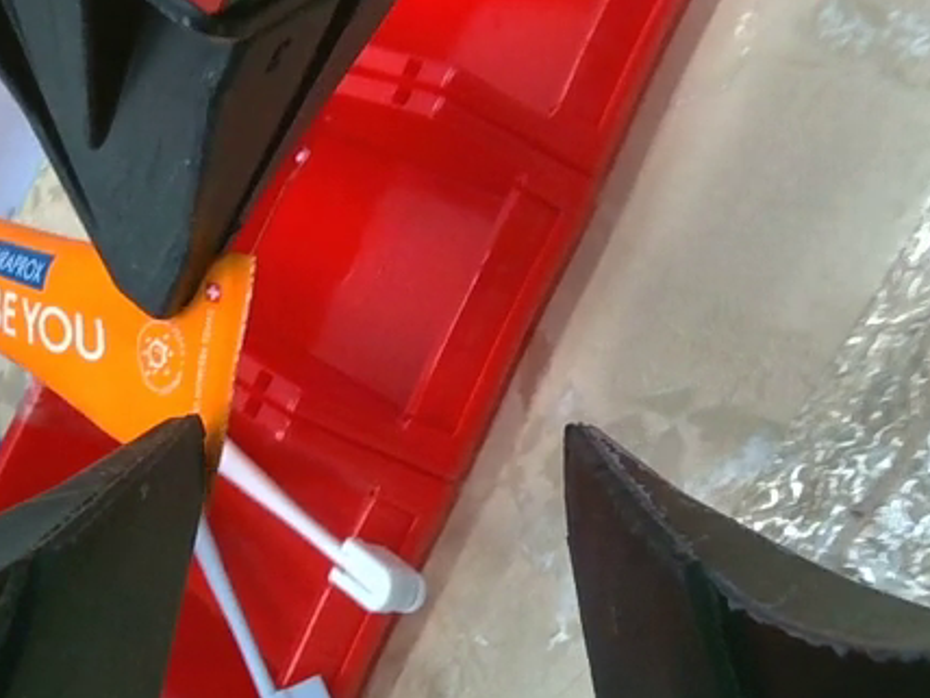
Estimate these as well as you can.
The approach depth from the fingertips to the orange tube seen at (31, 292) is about 4.0 cm.
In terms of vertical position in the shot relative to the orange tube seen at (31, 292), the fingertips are further down.
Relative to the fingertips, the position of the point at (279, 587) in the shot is lower.
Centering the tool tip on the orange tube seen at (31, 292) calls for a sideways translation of 7.5 cm to the left.
